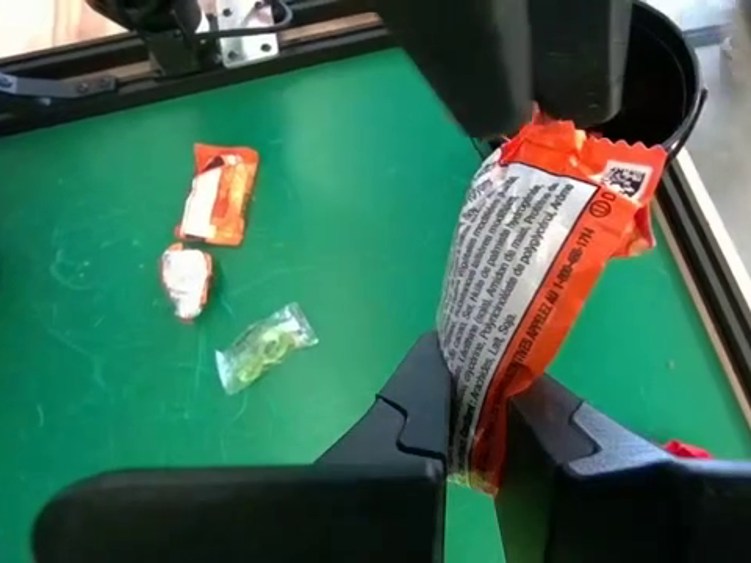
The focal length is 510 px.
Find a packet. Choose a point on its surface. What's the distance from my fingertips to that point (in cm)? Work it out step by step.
Where the fingertips would meet: pixel (477, 365), depth ≈ 10.9 cm
Packet: pixel (554, 216), depth ≈ 7.9 cm
Forward = object depth - fingertip depth = 7.9 - 10.9 = -3.0 cm
Right of the fingertips ≈ 0.9 cm
Down from the fingertips ≈ -2.8 cm
Distance = √(forward² + right² + down²) = √((-3.0)² + 0.9² + (-2.8)²) = 4.2 cm
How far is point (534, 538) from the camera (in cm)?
6.7
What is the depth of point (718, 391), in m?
0.358
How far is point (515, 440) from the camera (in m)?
0.074
